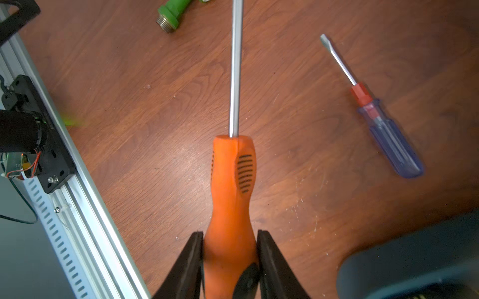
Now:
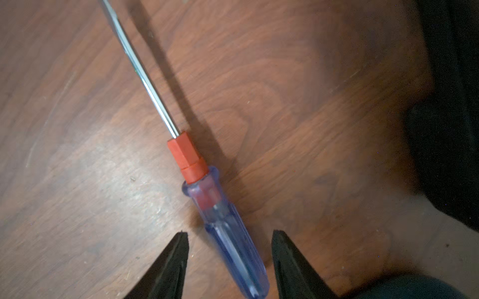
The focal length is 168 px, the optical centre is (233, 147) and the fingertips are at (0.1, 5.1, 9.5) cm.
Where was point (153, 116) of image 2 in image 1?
[338, 78]
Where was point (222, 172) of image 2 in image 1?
[379, 103]
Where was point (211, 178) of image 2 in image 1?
[373, 104]
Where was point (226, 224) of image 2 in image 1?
[385, 127]
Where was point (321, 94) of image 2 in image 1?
[441, 62]
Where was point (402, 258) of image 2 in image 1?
out of view
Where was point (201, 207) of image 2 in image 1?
[370, 116]
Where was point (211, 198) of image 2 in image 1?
[375, 113]
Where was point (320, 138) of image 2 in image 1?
[442, 87]
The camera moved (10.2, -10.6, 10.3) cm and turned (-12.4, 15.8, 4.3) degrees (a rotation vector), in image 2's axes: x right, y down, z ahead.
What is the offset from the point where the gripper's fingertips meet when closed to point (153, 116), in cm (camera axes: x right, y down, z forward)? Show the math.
Match in image 1: (338, 78)
Lens distortion: small
Corrected for the turn = (338, 78) rotated by (12.4, -15.8, -4.3) degrees = (283, 36)
Disparity in x = 283 - 153 = 130 px
Pixels from centre = 283 - 233 = 50 px
Depth = (focal length · move right - pixels from centre · move ahead) / disparity = (168 · 10.2 - 50 · 10.3) / 130 = (1713.6 - 515) / 130 = 1198.6 / 130 = 9.2 cm
Right of the camera = (x - centre x) · depth / focal length = (153 - 233) · 9.2 / 168 = -4.4 cm
Down from the camera = (y - centre y) · depth / focal length = (116 - 147) · 9.2 / 168 = -1.7 cm
Offset = (right, down, depth) - fingertips = (-4.4, -1.7, 9.2) - (0.1, 5.1, 9.5) = (-4.5, -6.8, -0.3) cm
Is that point where the fingertips would close? no
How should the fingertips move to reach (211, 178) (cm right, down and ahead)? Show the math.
Match in image 1: (373, 104)
Lens distortion: small
Corrected for the turn = (373, 104) rotated by (12.4, -15.8, -4.3) degrees = (311, 65)
Disparity in y = 65 - 178 = -113 px
Pixels from centre = 65 - 147 = -82 px
Depth = (focal length · move down - pixels from centre · move ahead) / disparity = (168 · (-10.6) - (-82) · 10.3) / (-113) = (-1780.8 - (-844.6)) / (-113) = -936.2 / (-113) = 8.3 cm
Right of the camera = (x - centre x) · depth / focal length = (211 - 233) · 8.3 / 168 = -1.1 cm
Down from the camera = (y - centre y) · depth / focal length = (178 - 147) · 8.3 / 168 = 1.5 cm
Offset = (right, down, depth) - fingertips = (-1.1, 1.5, 8.3) - (0.1, 5.1, 9.5) = (-1.2, -3.6, -1.2) cm
Is that point where the fingertips would close? no
